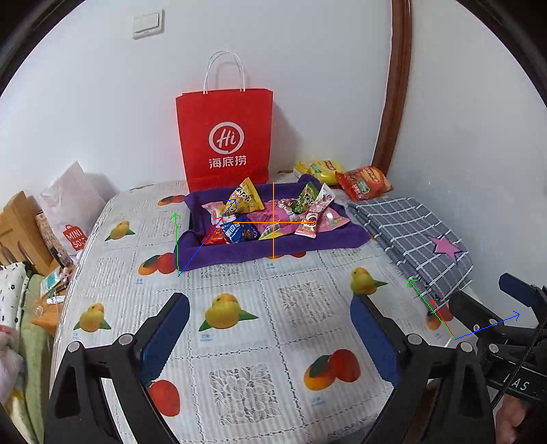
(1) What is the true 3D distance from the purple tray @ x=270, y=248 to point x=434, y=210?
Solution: 0.578 m
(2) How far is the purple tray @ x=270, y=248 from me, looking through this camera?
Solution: 0.374 m
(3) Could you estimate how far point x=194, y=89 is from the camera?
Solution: 0.438 m
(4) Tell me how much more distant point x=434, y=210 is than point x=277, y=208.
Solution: 0.134 m
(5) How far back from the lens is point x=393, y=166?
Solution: 0.690 m
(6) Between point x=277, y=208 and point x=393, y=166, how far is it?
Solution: 0.593 m
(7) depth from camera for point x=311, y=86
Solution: 0.507 m
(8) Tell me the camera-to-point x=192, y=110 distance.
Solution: 0.385 m
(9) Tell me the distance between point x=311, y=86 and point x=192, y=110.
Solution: 0.365 m
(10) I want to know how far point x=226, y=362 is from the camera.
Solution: 0.235 m
